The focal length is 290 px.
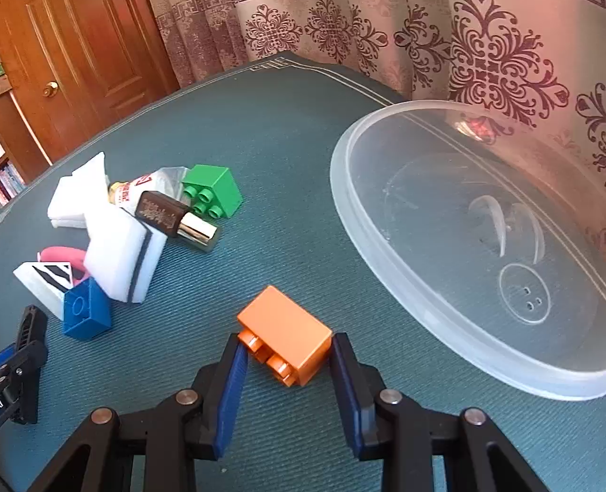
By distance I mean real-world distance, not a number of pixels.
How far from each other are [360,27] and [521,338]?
1.163 ft

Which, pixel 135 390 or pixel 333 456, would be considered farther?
pixel 135 390

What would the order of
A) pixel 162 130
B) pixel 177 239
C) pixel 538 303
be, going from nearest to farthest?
pixel 538 303 < pixel 177 239 < pixel 162 130

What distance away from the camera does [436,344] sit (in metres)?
0.119

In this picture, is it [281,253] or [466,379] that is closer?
[466,379]

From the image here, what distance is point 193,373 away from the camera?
0.128 m

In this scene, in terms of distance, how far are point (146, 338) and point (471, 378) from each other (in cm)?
17.2

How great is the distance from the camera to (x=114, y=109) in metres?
0.985

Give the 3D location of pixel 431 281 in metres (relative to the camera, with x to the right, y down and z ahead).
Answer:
(0.065, 0.017, 0.137)

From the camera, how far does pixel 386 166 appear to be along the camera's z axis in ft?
0.629

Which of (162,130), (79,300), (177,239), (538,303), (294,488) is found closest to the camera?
(294,488)

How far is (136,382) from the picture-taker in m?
0.126

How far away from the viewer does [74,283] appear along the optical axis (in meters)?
0.166

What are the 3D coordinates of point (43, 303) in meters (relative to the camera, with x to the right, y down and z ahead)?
(-0.192, 0.038, 0.147)

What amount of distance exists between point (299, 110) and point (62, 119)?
128.6cm

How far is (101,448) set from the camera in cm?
4.4

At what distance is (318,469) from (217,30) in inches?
31.99

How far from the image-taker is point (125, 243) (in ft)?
0.479

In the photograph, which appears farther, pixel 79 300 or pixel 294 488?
pixel 79 300

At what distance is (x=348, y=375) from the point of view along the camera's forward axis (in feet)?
0.279

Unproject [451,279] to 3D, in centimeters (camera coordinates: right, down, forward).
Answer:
(7.7, 1.6, 13.5)

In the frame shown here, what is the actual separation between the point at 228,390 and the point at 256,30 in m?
0.640
